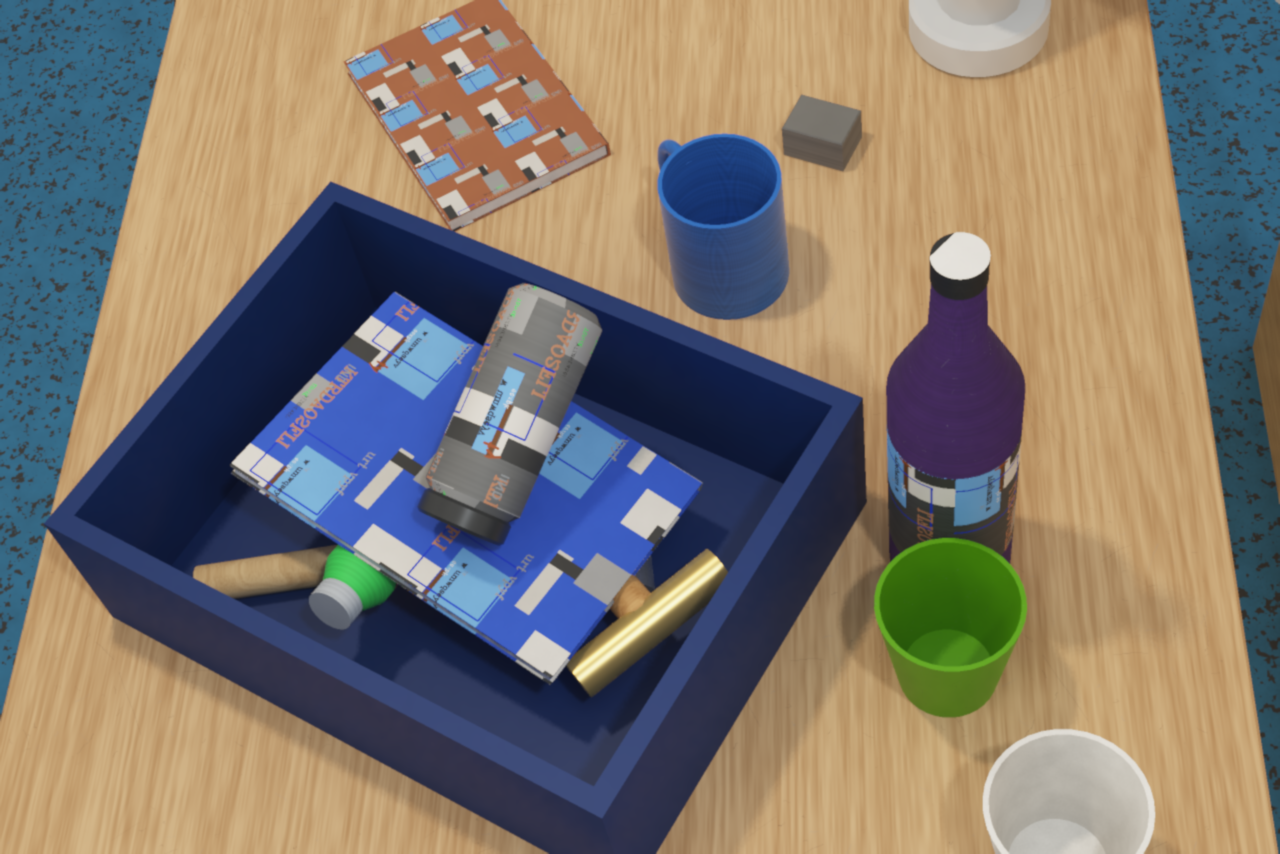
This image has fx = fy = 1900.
Tell me the distance from the camera to the spot at x=909, y=611.
A) 2.48 meters
B) 3.66 meters
C) 1.68 meters
D) 1.14 meters
D) 1.14 meters
Work out whether the mug at x=721, y=195 or the jar at x=509, y=412 is the more distant one.
A) the jar
B) the mug
B) the mug
Depth to the bottle at x=954, y=414, please.
A) 0.49 meters
B) 1.02 meters
B) 1.02 meters
What is the depth value of the book at x=476, y=111?
A) 2.74 meters
B) 5.19 meters
C) 1.44 meters
C) 1.44 meters
Please report the distance between the lens and the spot at x=248, y=411.
A) 1.27 meters
B) 2.27 meters
A) 1.27 meters
Say the depth of the spot at x=674, y=614.
A) 1.13 meters
B) 2.51 meters
C) 1.69 meters
A) 1.13 meters
